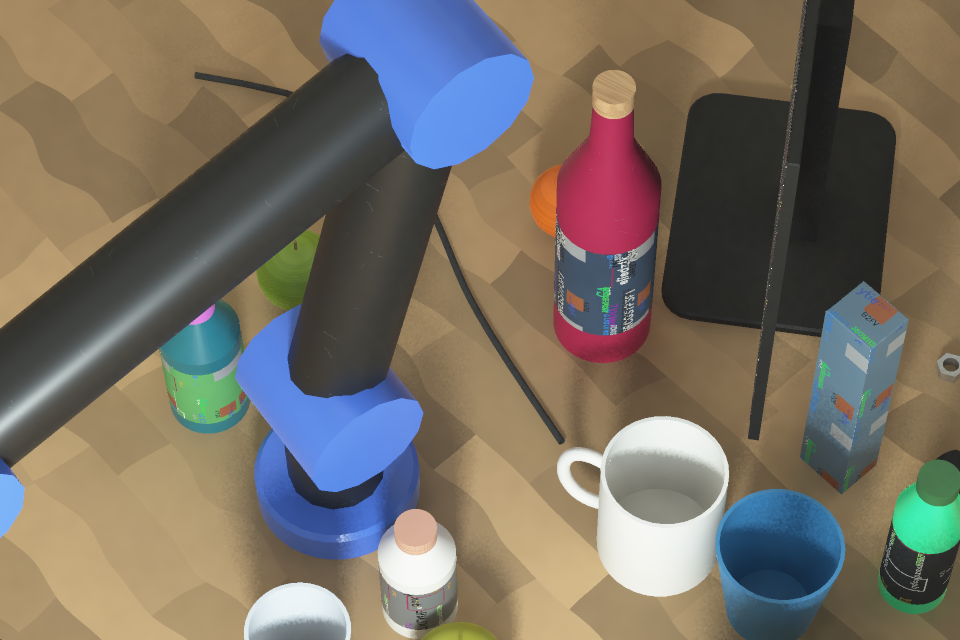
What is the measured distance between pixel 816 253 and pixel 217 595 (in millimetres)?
545

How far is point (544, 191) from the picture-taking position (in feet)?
7.177

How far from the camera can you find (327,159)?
5.625 feet

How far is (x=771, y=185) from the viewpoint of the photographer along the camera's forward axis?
2238 mm

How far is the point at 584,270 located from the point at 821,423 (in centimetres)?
20.7

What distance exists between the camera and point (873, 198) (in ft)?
7.317

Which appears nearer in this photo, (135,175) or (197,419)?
(197,419)

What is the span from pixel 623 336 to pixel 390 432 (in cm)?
24.8

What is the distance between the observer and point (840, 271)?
2193 millimetres

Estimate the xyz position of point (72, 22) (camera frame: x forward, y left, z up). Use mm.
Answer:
(2347, 343, 250)

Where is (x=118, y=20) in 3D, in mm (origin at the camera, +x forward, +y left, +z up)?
(2348, 304, 252)

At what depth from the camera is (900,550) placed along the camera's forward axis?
197.8 cm

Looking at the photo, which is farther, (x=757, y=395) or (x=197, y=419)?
(x=197, y=419)

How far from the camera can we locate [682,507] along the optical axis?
6.847 feet

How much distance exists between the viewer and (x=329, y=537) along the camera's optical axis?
2.042 m

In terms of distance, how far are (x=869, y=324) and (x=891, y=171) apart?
0.340 meters

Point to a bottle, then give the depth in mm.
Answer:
[922, 540], 1950 mm

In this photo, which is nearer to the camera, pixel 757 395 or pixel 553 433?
pixel 757 395
